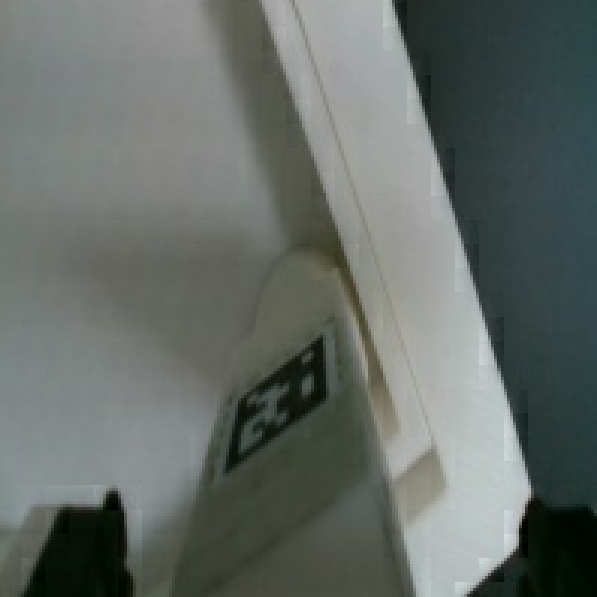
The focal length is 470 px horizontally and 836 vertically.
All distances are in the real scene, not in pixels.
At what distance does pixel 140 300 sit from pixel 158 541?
4.9cm

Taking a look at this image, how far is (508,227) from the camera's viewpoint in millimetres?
155

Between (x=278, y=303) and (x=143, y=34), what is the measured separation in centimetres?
6.2

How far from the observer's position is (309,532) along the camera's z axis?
2.66 inches

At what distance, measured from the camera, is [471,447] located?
0.444ft

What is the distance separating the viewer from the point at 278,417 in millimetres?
92

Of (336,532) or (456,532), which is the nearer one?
(336,532)

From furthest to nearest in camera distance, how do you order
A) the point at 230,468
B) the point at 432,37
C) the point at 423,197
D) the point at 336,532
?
the point at 432,37, the point at 423,197, the point at 230,468, the point at 336,532

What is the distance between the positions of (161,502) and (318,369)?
0.092 meters

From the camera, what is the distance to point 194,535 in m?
0.081

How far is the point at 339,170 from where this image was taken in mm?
124

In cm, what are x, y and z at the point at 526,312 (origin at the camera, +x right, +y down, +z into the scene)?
(7.5, 0.2, 15.9)

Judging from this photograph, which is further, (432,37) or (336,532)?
(432,37)

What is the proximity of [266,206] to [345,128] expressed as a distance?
3.7 cm

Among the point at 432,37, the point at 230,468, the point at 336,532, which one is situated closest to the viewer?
the point at 336,532

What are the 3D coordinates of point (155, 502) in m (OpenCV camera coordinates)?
(-0.050, 0.040, 0.165)

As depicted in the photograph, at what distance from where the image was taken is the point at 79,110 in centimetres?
14.6

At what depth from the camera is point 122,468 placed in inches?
6.43

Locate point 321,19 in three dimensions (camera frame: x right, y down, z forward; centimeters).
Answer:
(0.6, -3.9, 11.8)

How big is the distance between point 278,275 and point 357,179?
0.039 metres

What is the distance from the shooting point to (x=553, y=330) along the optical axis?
160 mm

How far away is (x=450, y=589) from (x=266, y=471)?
0.276 ft

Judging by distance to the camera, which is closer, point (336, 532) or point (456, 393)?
point (336, 532)
